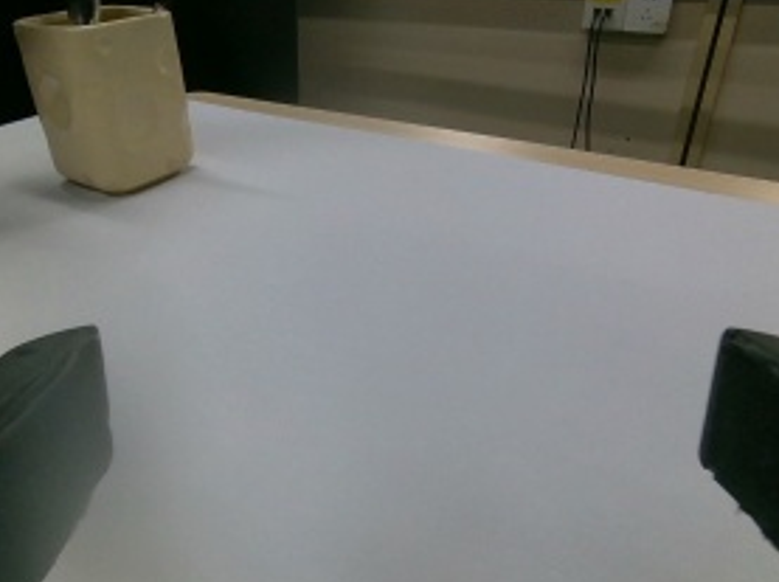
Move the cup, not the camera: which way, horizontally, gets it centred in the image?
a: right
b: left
a
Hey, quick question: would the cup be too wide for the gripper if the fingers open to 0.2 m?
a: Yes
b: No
b
